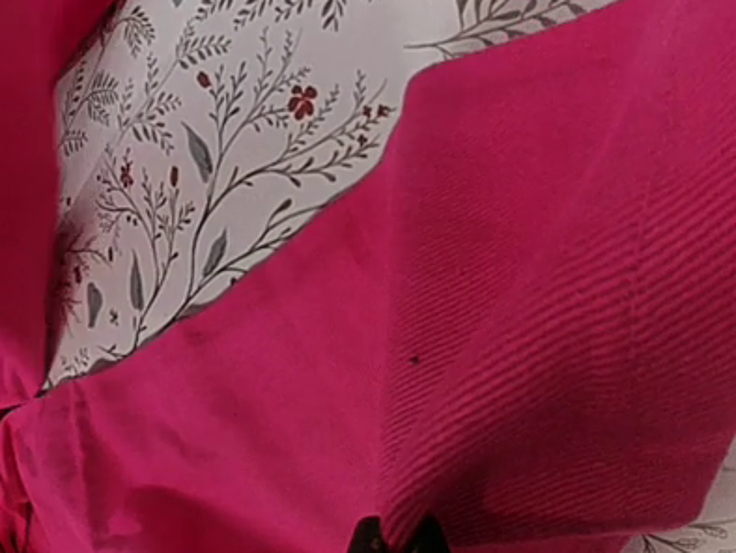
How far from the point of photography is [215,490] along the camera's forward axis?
12.37 inches

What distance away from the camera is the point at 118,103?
0.319 metres

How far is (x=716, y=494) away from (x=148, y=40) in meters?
0.309

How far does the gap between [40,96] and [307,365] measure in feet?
0.806

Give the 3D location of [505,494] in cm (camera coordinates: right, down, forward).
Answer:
(2.2, 3.5, 9.7)

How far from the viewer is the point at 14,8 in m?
0.308

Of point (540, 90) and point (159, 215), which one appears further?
point (159, 215)

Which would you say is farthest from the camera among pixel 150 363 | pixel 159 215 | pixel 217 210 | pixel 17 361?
pixel 17 361

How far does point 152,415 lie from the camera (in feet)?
1.105

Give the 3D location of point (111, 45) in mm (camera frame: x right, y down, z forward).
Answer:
(-143, -124, 317)

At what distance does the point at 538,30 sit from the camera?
0.550ft

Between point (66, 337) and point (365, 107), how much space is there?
0.304 meters

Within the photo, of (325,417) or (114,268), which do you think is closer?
(325,417)

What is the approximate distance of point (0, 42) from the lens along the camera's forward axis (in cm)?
30.9

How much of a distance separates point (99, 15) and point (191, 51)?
8.6 cm

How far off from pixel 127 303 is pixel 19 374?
7.42 inches

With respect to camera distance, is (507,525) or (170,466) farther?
(170,466)

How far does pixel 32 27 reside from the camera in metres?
0.319

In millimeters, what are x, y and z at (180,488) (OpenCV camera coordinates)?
(-105, 120, 336)

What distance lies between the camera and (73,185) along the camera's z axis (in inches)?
14.40

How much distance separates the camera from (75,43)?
12.83 inches

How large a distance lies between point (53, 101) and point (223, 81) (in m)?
0.176

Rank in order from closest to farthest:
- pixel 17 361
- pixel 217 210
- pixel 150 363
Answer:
pixel 217 210
pixel 150 363
pixel 17 361
